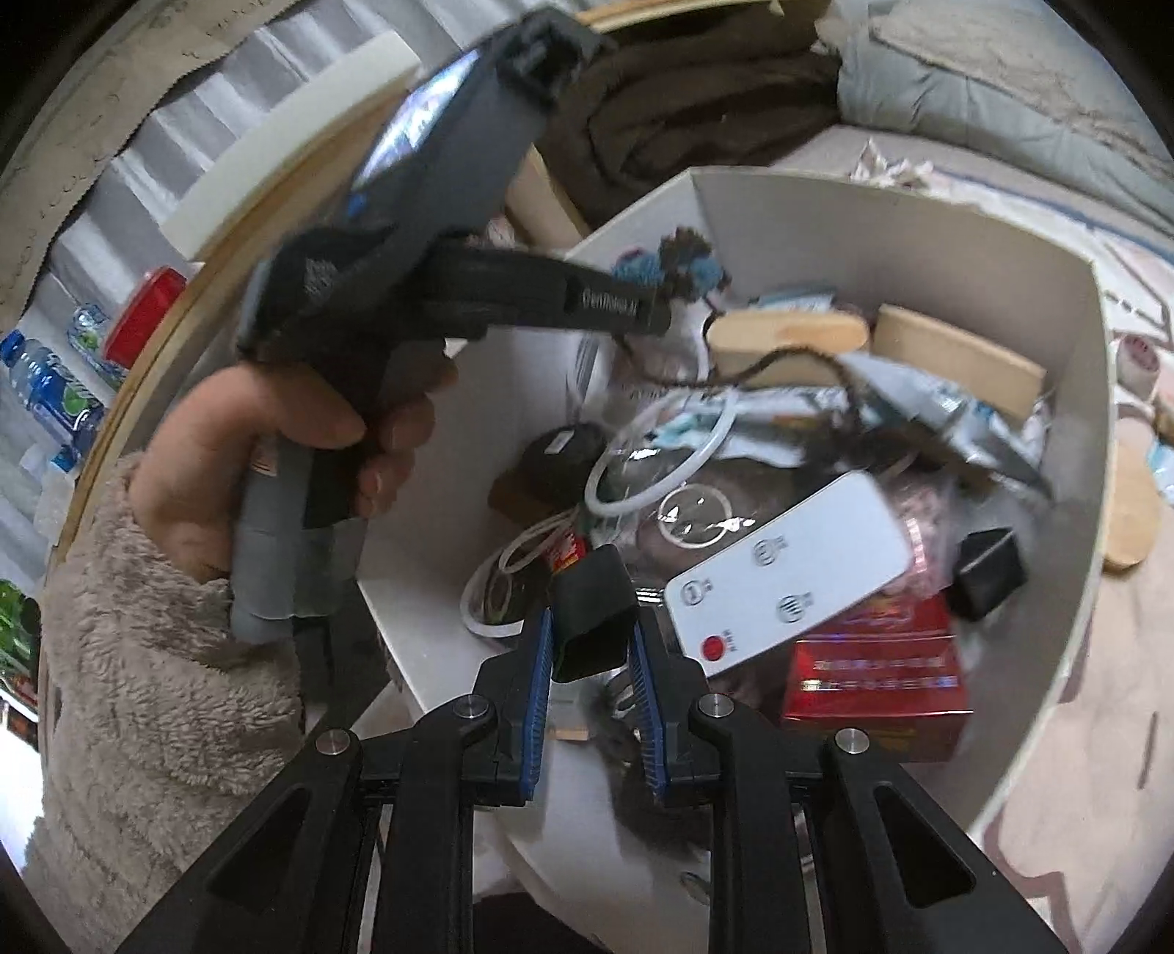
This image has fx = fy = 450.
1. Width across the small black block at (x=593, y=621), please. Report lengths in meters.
0.023 m or so.
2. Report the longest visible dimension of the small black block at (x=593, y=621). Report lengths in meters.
Around 0.035 m long.
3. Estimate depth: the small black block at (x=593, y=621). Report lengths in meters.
Approximately 0.113 m.
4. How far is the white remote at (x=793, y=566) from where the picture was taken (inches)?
5.3 in from the camera.
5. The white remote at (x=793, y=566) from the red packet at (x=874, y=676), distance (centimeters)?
Straight line: 4.6 cm.
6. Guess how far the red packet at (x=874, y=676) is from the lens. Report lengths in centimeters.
Close to 10.3 cm.
